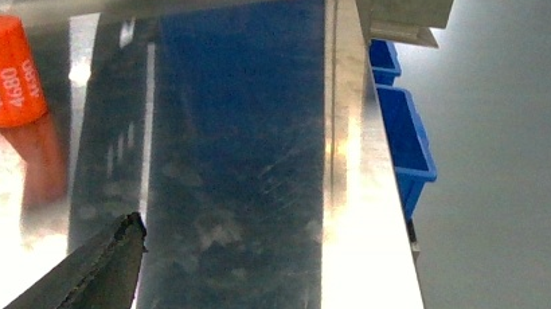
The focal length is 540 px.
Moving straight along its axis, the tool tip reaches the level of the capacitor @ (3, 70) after 302 mm.
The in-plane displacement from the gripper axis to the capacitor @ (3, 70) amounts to 257 mm left and 118 mm down.
